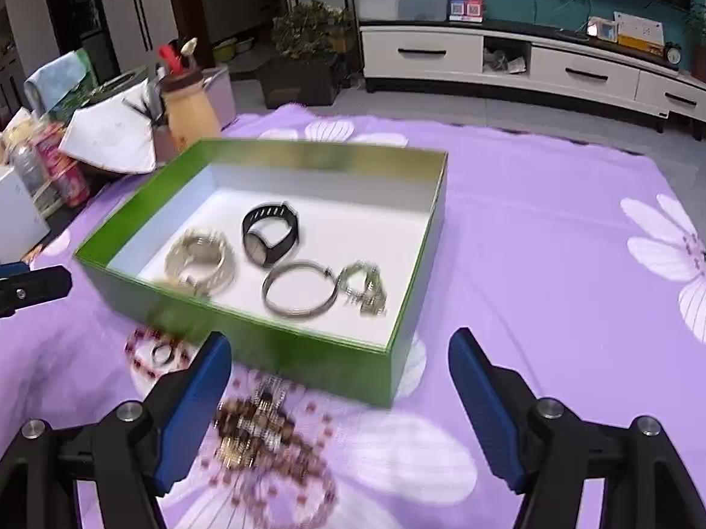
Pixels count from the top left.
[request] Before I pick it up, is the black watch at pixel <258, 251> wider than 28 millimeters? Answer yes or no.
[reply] yes
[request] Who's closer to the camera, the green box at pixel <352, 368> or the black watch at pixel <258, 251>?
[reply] green box
